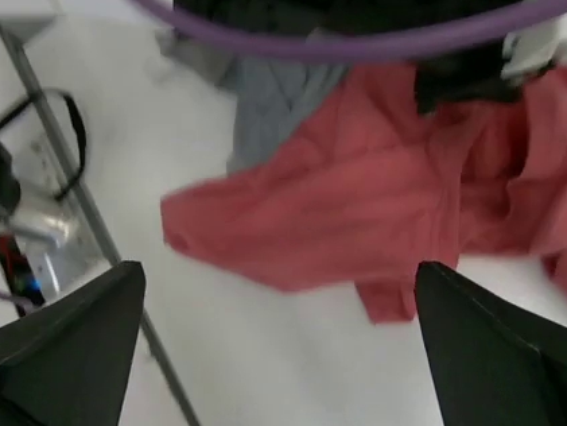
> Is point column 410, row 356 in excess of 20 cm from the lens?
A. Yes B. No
A
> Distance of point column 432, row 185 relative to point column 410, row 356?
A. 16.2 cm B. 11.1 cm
A
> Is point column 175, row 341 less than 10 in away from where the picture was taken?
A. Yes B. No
B
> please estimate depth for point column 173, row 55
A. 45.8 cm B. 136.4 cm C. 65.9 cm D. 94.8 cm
C
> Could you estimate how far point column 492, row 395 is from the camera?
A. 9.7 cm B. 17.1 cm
A
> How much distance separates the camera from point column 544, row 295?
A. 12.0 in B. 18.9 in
B
